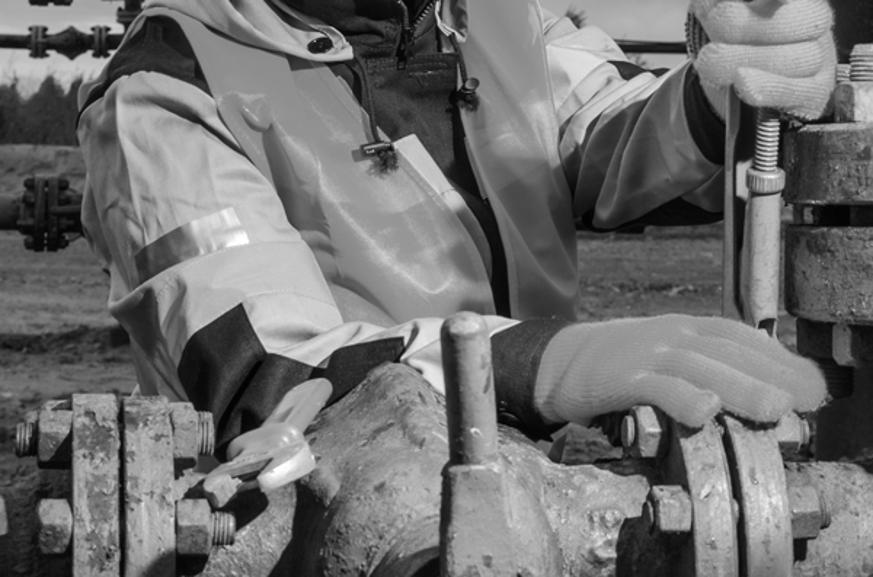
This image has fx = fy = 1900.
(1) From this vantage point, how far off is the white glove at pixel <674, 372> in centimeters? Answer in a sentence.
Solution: Measured from the camera, the white glove at pixel <674, 372> is 130 cm away.
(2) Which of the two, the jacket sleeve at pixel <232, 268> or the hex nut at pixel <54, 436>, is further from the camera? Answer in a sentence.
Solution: Comparing the hex nut at pixel <54, 436> and the jacket sleeve at pixel <232, 268>, the more distant object is the jacket sleeve.
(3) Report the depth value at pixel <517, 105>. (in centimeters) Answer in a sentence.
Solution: The camera sees pixel <517, 105> at a depth of 180 cm.
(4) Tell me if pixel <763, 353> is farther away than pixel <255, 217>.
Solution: No.
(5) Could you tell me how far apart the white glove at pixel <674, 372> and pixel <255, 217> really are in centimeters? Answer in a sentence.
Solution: The vector from the white glove at pixel <674, 372> to pixel <255, 217> has a length of 43 cm.
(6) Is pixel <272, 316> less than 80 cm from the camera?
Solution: No.
